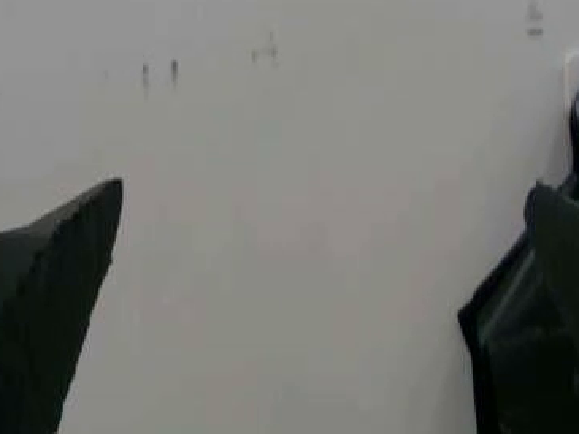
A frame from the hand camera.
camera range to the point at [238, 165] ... 548 millimeters.
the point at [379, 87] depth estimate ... 549 millimeters.
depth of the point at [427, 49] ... 549 millimeters.
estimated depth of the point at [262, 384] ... 544 millimeters.
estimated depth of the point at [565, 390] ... 509 millimeters.
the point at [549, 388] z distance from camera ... 508 millimeters.
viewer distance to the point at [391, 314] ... 545 millimeters.
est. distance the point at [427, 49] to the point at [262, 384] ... 319 millimeters.
